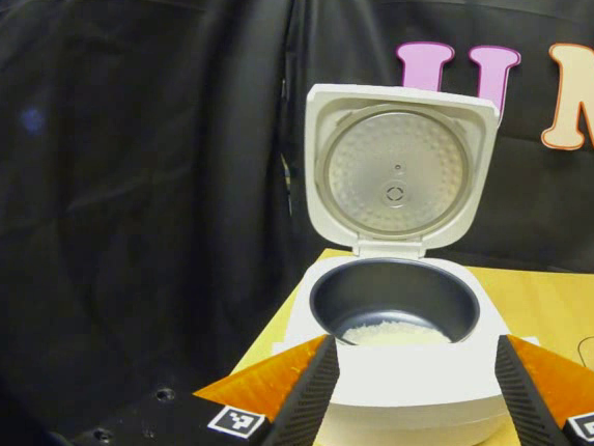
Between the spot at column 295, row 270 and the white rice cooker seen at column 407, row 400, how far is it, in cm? ~74.3 cm
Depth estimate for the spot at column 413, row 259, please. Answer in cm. ~41.0 cm
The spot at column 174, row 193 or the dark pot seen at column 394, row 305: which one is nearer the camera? the dark pot seen at column 394, row 305
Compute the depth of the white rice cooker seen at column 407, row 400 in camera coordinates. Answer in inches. ~7.2 in
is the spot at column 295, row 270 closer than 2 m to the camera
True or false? true
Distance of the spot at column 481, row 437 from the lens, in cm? ~22.3 cm
